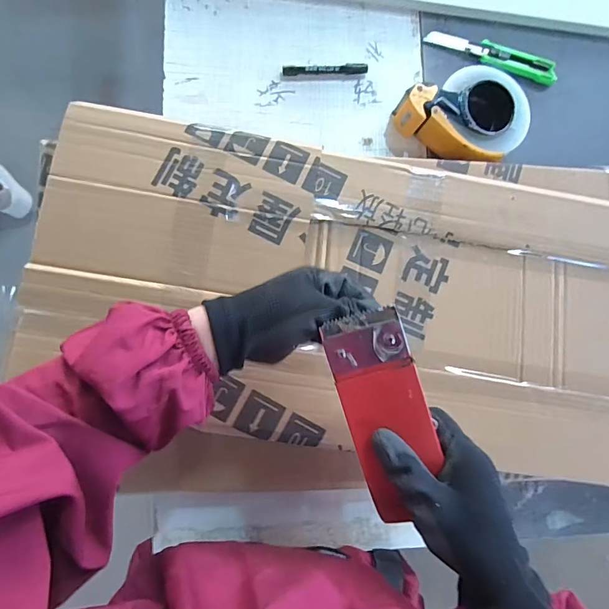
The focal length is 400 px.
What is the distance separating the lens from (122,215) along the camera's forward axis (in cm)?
42.7

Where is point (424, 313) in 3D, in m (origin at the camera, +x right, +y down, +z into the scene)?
(0.136, 0.010, 0.457)

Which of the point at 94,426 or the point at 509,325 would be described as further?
the point at 509,325

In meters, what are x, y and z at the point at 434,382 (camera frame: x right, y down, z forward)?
(0.148, 0.089, 0.461)

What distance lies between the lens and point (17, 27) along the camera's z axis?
48.78 inches

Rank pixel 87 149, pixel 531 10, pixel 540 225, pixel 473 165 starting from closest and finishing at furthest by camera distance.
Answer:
pixel 87 149
pixel 540 225
pixel 473 165
pixel 531 10

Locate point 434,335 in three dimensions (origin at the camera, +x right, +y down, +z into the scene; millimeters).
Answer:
(147, 35, 456)

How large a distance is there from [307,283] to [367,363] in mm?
74

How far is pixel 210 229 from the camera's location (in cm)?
43.8

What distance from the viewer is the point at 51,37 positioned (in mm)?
1243

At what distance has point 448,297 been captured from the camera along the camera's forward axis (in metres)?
0.46

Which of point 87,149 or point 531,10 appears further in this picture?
point 531,10

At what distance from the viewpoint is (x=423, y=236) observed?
0.47 meters

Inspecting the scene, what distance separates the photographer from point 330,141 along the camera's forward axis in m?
0.60

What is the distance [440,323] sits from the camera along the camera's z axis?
0.46m

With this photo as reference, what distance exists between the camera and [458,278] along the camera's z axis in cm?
46.6

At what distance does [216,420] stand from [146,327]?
0.604 feet

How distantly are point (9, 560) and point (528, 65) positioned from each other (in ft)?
2.65

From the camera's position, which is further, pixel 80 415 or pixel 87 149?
pixel 87 149

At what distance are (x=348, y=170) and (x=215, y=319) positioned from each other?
0.27 m

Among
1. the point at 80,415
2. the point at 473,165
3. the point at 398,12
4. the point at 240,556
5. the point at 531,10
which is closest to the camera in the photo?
the point at 80,415

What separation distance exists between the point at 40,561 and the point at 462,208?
0.49 meters

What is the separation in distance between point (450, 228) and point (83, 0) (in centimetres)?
141.7
